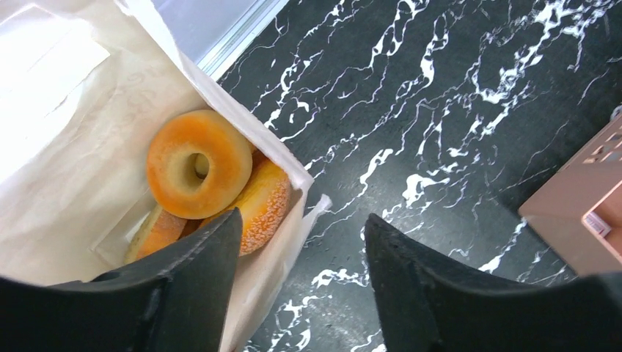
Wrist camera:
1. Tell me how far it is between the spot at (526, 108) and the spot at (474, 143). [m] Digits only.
0.073
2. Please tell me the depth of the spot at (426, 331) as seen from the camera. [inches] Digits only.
2.8
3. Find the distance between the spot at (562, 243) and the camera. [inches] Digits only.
13.2
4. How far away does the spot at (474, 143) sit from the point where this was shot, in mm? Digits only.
367
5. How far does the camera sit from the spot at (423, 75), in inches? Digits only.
14.6
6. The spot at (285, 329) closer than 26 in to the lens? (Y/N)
Y
